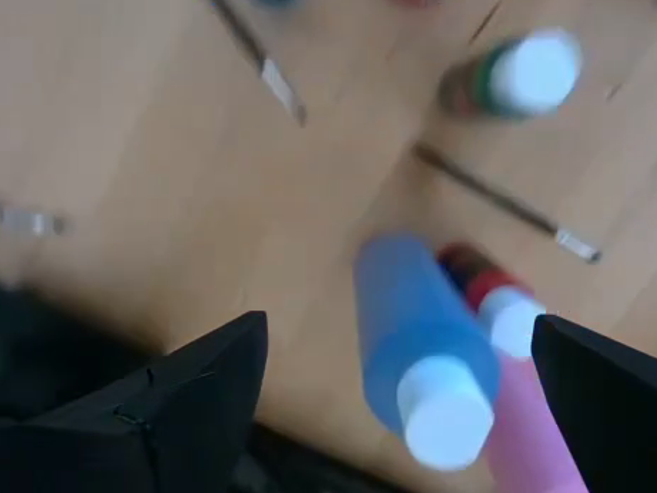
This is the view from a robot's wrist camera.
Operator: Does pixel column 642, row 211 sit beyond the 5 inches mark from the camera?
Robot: Yes.
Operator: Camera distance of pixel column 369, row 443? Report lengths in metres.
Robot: Roughly 0.323 metres.
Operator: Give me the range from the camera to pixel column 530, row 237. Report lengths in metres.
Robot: Roughly 0.286 metres.
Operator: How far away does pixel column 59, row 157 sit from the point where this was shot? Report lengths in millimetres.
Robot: Roughly 275 millimetres.
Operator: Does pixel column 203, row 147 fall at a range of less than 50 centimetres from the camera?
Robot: Yes.
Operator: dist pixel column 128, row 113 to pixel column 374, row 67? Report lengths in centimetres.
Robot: Roughly 14.2 centimetres.
